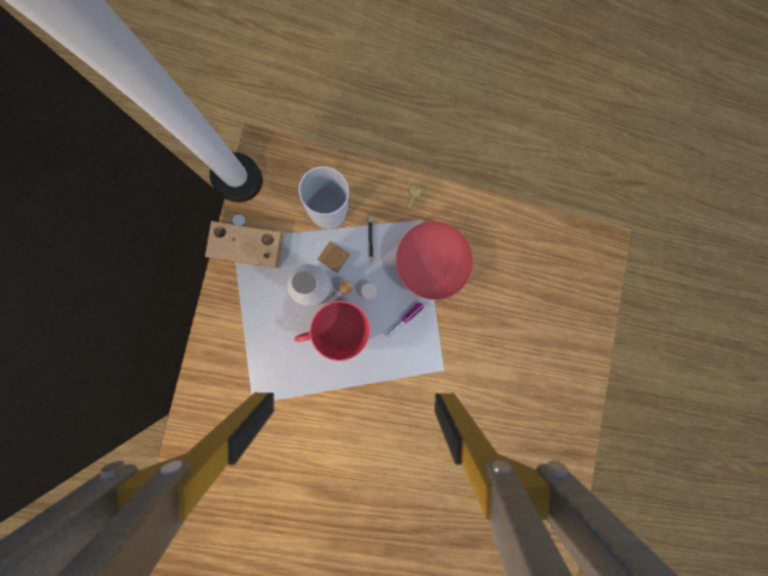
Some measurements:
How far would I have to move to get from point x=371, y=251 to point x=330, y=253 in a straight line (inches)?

3.2

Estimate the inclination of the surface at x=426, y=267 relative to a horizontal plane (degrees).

0

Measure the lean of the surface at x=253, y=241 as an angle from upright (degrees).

90

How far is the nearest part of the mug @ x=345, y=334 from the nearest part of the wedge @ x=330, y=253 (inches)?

2.2

